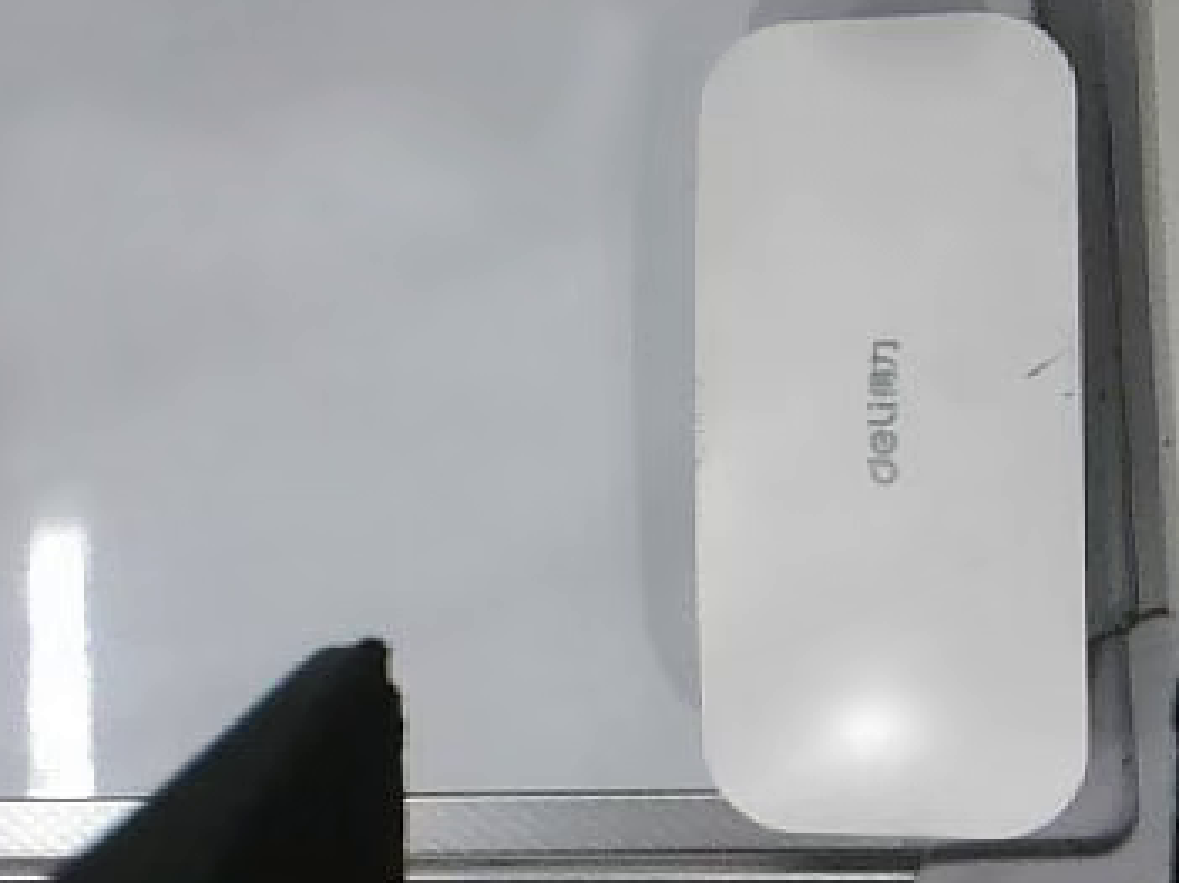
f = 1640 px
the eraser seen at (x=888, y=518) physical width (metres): 0.063
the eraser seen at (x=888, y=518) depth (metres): 0.266
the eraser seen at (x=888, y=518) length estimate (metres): 0.137
